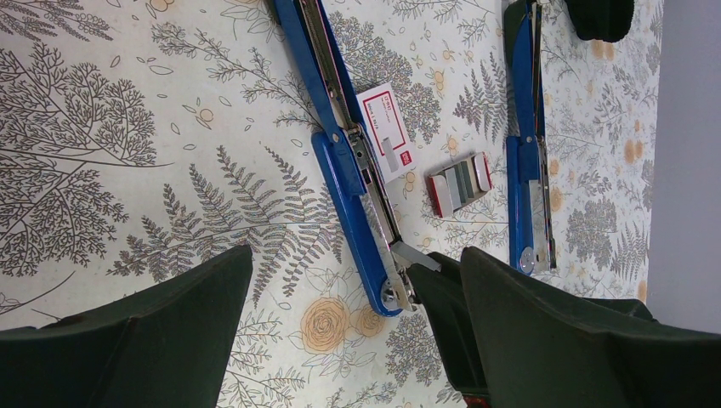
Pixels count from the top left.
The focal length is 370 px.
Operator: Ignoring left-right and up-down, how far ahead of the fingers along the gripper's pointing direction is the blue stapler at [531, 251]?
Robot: Around 13.0 centimeters forward.
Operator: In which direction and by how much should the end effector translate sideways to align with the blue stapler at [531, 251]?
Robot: Around 18.0 centimeters right.
